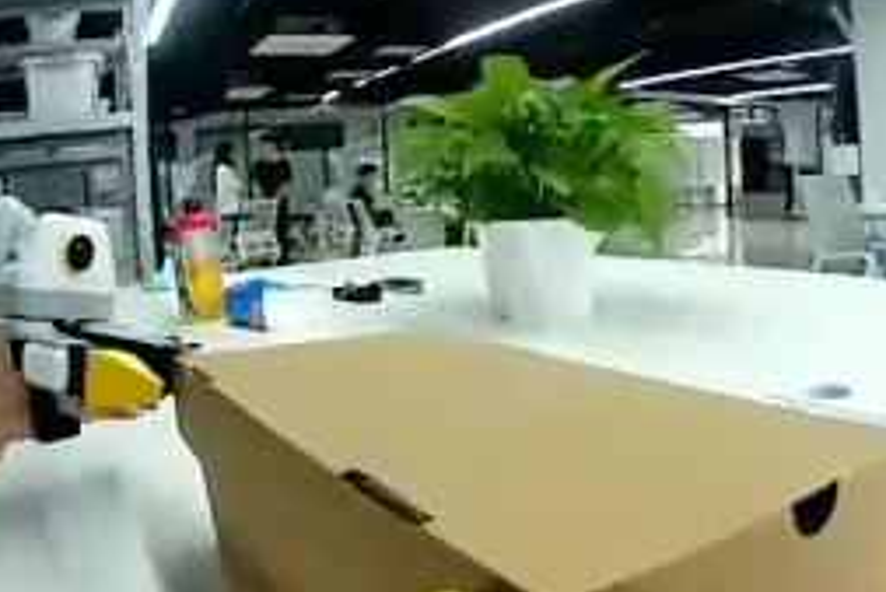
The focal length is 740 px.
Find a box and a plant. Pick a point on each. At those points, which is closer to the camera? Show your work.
Box: pixel (632, 488), depth ≈ 15.1 cm
Plant: pixel (523, 145), depth ≈ 85.4 cm
Comparison: 15.1 < 85.4
Closer to the camera: box
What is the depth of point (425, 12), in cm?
517.9
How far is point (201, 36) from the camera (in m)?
4.97
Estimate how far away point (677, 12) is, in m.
5.14
